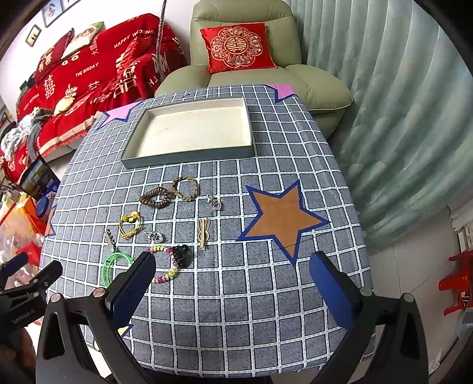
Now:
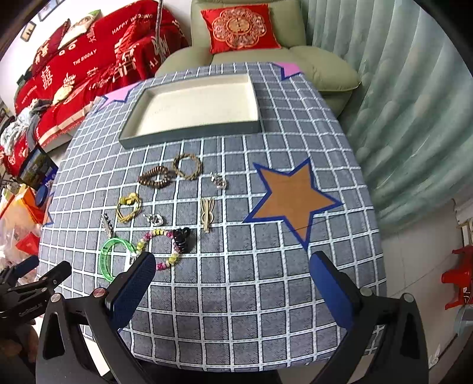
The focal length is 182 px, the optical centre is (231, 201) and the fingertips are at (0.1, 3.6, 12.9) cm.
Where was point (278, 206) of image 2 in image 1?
[268, 226]
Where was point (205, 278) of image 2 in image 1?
[201, 290]
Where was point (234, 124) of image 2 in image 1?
[229, 149]
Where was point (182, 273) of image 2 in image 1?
[180, 286]
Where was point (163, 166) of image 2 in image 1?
[163, 187]
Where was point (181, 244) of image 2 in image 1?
[179, 260]
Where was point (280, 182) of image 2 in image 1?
[270, 204]
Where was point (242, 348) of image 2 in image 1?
[236, 355]
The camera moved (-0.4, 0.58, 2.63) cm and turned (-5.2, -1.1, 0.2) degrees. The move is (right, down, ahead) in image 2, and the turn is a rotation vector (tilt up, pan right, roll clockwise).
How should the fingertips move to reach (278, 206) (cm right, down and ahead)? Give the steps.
Same point in image 1: (268, 226)
Lens distortion: small
Corrected for the turn = (268, 226) rotated by (5.2, 1.1, -0.2) degrees = (271, 209)
Shift in x = 271 − 278 = -7 px, too small to triangulate
Estimated depth ≈ 26.4 cm
Right of the camera = (x − centre x) × depth ÷ focal length = (278 − 231) × 26.4 ÷ 182 = 6.8 cm
Down from the camera = (y − centre y) × depth ÷ focal length = (206 − 201) × 26.4 ÷ 182 = 0.7 cm
From the fingertips = (right, down, depth) − fingertips = (6.8, 0.7, 26.4) − (0.1, 3.6, 12.9) = (6.7, -2.9, 13.5) cm
If I closed now, would that point be between the fingertips? no
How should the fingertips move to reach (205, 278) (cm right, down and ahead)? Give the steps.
Same point in image 1: (201, 290)
Lens distortion: small
Corrected for the turn = (201, 290) rotated by (5.2, 1.1, -0.2) degrees = (206, 270)
Shift in y = 270 − 278 = -8 px, too small to triangulate
Estimated depth ≈ 22.9 cm
Right of the camera ≈ -3.6 cm
Down from the camera ≈ 10.3 cm
From the fingertips = (right, down, depth) − fingertips = (-3.6, 10.3, 22.9) − (0.1, 3.6, 12.9) = (-3.7, 6.7, 10.0) cm
If I closed now, would that point be between the fingertips? no
